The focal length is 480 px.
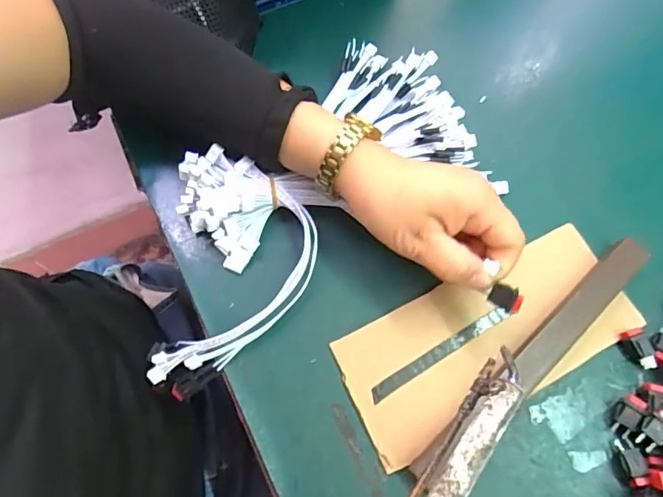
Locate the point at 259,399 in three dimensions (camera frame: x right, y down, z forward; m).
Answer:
(-0.047, 0.095, 0.316)

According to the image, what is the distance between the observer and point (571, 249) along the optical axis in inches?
14.15

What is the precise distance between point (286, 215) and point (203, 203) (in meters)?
0.06

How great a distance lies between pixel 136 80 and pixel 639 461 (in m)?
0.41

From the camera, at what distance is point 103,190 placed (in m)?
0.94

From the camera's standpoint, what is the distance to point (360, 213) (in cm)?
29.9

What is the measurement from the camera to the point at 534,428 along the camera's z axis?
0.32 meters

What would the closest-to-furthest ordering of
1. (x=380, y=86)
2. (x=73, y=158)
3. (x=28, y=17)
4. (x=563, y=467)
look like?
(x=28, y=17)
(x=563, y=467)
(x=380, y=86)
(x=73, y=158)

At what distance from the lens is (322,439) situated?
1.018 ft

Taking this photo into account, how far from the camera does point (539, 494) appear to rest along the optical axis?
30.3cm

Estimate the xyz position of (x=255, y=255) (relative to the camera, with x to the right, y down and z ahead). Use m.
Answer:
(-0.056, 0.004, 0.348)

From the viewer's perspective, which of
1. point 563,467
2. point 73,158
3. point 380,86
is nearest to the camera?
point 563,467

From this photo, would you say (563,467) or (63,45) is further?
(563,467)

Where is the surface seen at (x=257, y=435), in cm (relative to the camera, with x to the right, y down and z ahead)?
(-4.6, 11.4, 30.8)

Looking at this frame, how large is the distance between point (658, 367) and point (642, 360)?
1.1 centimetres

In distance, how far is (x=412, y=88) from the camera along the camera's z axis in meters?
0.38

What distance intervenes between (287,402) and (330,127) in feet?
0.58

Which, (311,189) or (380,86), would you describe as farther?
(380,86)

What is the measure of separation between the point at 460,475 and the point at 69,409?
187mm

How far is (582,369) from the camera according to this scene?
32.9 centimetres

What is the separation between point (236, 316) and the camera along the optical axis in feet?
1.08

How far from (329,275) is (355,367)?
6.5 cm

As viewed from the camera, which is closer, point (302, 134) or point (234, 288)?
point (302, 134)
